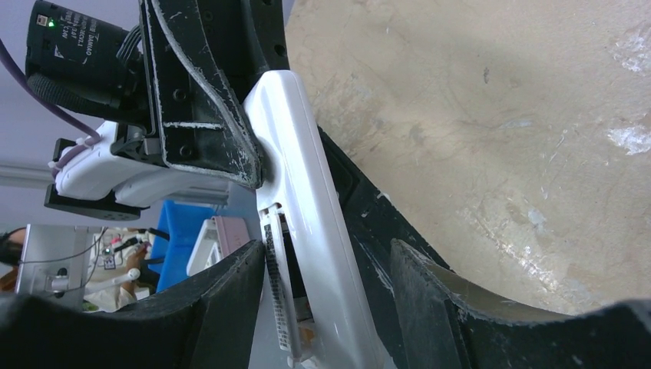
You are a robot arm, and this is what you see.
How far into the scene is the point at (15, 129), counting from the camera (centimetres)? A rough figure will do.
roughly 56 centimeters

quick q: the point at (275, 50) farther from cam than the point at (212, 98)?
yes

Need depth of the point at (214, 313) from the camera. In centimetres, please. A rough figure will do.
roughly 8 centimeters

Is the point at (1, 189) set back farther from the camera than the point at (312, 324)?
yes

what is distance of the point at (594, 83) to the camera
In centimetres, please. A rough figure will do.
roughly 20 centimeters

